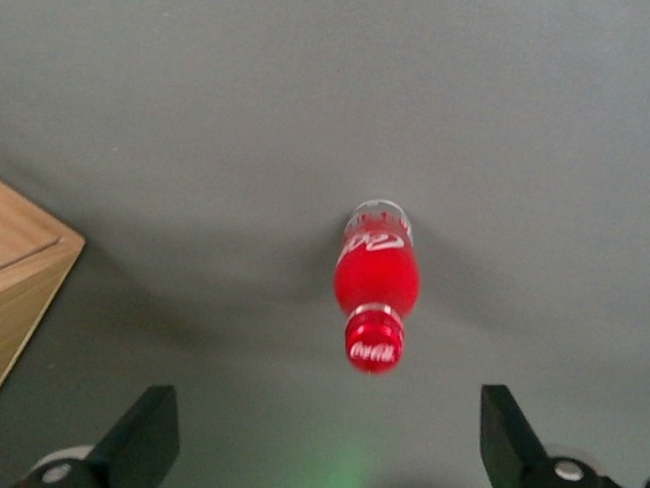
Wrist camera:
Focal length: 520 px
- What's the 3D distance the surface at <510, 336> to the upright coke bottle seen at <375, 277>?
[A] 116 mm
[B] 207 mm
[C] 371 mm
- [B]
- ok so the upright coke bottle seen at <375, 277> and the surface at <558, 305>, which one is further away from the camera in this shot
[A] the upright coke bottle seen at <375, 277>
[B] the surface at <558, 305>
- [B]
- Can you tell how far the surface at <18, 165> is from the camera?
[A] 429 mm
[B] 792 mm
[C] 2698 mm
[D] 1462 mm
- [A]
